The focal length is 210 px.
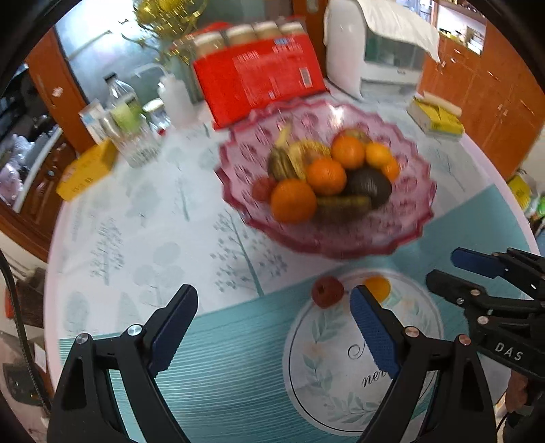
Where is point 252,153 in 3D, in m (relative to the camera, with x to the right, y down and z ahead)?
(-0.026, -0.106, 0.275)

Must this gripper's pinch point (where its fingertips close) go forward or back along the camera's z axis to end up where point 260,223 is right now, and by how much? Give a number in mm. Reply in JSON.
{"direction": "forward", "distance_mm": 58}

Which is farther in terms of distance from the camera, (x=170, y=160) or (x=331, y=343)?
(x=170, y=160)

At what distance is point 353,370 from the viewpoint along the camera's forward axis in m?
0.17

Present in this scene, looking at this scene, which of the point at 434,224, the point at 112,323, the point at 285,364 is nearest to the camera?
the point at 285,364

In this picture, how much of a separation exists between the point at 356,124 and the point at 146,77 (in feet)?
1.52

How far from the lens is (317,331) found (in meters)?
0.20

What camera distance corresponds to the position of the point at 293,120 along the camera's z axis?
0.30 m

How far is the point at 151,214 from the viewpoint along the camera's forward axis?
29.2 centimetres

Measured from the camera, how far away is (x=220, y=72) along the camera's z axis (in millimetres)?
286

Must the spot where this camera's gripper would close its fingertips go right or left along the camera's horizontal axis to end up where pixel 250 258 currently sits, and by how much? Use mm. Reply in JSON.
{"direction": "left", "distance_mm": 24}

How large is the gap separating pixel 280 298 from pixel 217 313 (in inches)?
2.88

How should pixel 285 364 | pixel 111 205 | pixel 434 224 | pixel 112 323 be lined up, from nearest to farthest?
pixel 285 364 < pixel 112 323 < pixel 434 224 < pixel 111 205

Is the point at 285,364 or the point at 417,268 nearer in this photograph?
the point at 285,364

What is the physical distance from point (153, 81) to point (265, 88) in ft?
0.92

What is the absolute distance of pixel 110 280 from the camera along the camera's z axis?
24.2cm

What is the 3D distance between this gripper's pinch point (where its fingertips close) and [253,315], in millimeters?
103

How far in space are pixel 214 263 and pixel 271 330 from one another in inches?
4.16

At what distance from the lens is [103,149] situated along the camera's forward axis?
34.4 centimetres

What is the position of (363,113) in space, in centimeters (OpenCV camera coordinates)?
(15.2, -19.2, 27.9)

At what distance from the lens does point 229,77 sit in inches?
11.79

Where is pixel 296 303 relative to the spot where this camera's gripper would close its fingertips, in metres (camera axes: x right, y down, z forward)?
(0.028, 0.044, 0.087)

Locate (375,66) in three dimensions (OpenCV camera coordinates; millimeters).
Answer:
(228, -357, 307)

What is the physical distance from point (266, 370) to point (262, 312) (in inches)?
2.56

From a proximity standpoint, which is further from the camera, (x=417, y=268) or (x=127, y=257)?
(x=127, y=257)

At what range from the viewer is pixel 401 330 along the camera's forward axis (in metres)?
0.07

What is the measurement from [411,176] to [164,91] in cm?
47.9
